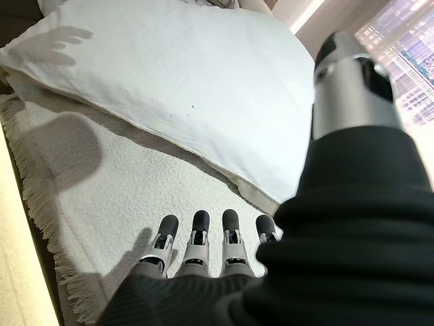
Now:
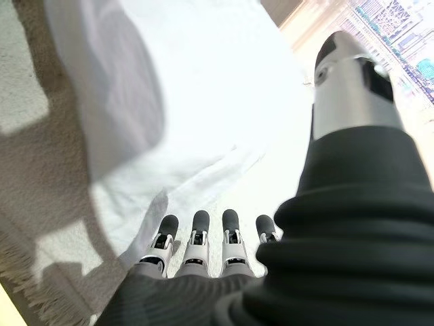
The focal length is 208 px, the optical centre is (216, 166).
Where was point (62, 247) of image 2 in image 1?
[100, 254]
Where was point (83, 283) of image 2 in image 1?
[111, 287]
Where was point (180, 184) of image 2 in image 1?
hidden
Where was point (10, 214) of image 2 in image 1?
[68, 221]
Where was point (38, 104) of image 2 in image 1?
[103, 140]
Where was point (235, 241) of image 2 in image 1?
on the gripper
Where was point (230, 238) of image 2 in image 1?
on the gripper
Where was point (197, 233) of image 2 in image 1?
on the gripper
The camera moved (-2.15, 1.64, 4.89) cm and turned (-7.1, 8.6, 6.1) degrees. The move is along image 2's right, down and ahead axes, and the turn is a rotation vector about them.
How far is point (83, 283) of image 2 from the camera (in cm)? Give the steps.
Match in image 1: (111, 287)
Lens distortion: small
With the camera's turn undone = (111, 287) rotated by (7.1, -8.6, -6.1) degrees = (90, 275)
Parallax in y = 275 - 283 = -8 px, too small to triangulate
Depth by eye ≈ 22.8 cm
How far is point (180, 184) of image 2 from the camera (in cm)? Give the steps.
Match in image 1: hidden, so can't triangulate
Depth by eye ≈ 25.9 cm
